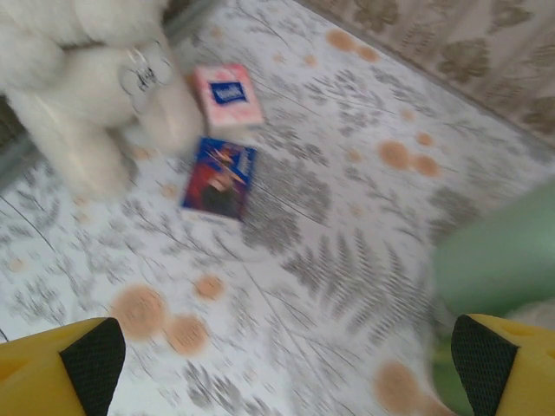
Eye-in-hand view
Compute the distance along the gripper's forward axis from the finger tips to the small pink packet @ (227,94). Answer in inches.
approximately 10.7 in
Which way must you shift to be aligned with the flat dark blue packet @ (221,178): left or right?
left
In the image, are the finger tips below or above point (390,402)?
above
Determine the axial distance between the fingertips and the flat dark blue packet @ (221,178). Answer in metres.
approximately 0.200 m
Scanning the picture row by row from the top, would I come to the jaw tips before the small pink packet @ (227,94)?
no
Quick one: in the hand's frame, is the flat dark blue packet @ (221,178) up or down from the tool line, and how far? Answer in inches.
down: 1.2 in
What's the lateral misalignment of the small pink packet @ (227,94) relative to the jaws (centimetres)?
left: 5.4 cm
